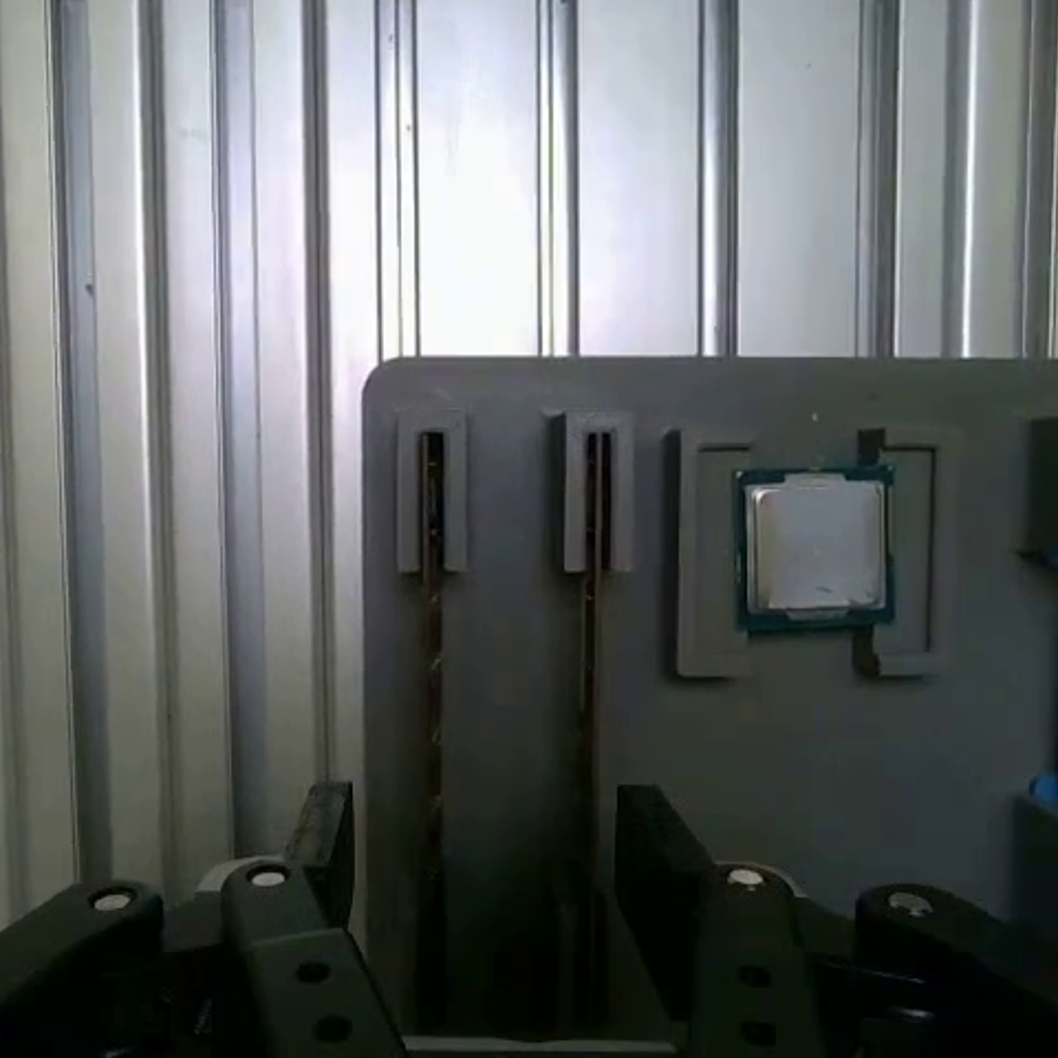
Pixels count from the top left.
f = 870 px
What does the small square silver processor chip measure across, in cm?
3.3 cm.

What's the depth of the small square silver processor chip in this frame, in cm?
19.6 cm.

